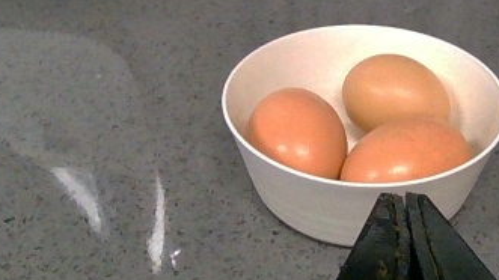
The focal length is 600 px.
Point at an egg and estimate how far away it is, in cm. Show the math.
Location: (388, 88)
Edges: (342, 97), (442, 82)
Apparent size = √((442 − 342)² + (97 − 82)²) = 101 px
Actual size ≈ 4.7 cm
Distance from the camera = focal length × actual size / apparent size = 600 × 4.7 / 101 = 27.9 cm
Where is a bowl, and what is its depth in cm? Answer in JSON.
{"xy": [327, 211], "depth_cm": 22.0}
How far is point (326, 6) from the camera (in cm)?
43.7
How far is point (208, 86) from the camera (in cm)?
34.2
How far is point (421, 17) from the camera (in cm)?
42.6
